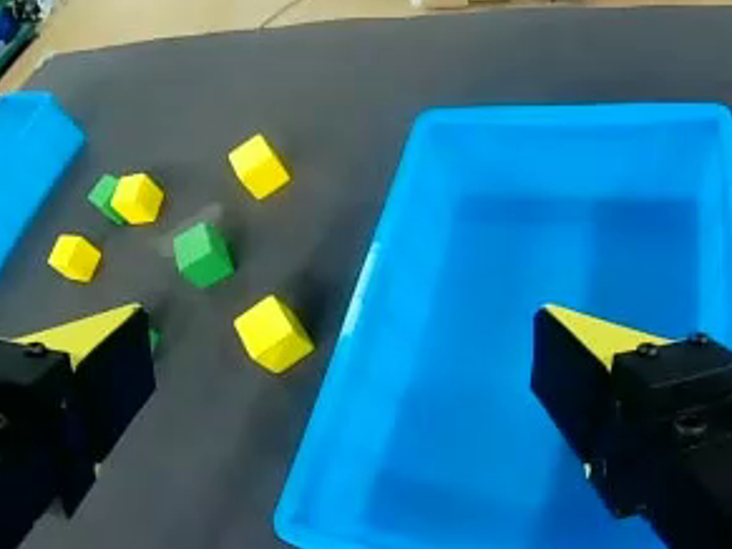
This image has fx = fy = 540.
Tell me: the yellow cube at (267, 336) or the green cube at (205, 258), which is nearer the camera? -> yellow cube
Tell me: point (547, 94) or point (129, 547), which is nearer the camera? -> point (129, 547)
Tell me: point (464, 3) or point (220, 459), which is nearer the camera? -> point (220, 459)
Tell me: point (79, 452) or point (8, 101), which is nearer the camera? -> point (79, 452)
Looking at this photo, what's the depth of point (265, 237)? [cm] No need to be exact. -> 38
